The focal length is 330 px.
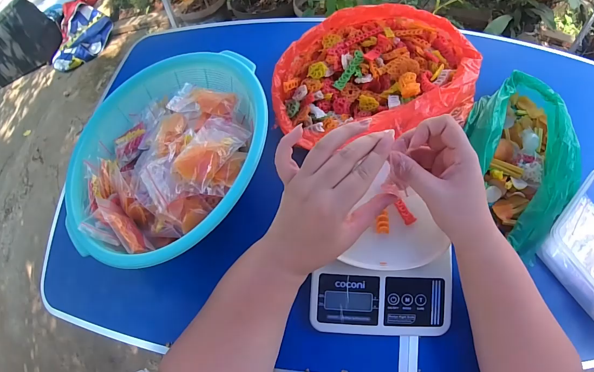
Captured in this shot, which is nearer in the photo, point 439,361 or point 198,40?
point 439,361

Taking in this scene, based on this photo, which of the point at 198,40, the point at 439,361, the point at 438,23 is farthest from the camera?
the point at 198,40

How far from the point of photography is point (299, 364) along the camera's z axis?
0.34m

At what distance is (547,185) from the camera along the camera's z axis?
33.6cm

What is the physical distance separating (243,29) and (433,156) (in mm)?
546

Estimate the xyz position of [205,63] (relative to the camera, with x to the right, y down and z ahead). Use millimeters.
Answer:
(-145, -183, 471)

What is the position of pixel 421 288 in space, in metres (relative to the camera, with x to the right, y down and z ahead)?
(0.137, 0.115, 0.341)

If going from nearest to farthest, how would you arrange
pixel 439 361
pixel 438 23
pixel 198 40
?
pixel 439 361
pixel 438 23
pixel 198 40

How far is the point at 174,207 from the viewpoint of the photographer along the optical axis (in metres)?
0.37

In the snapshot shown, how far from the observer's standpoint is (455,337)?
317mm

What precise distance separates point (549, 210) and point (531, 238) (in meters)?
0.04

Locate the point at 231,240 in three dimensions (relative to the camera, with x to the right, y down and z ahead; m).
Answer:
(-0.081, 0.064, 0.398)

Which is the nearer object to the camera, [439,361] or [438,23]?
[439,361]

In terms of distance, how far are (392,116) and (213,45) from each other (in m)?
0.48

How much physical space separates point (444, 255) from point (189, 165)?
303 mm

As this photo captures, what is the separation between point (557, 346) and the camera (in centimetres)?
22.3

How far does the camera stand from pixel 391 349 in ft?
1.09

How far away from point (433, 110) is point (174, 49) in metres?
0.58

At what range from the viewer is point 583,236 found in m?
0.32

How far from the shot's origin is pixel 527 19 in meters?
1.21

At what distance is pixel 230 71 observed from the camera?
1.478 ft

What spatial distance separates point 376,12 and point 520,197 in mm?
347
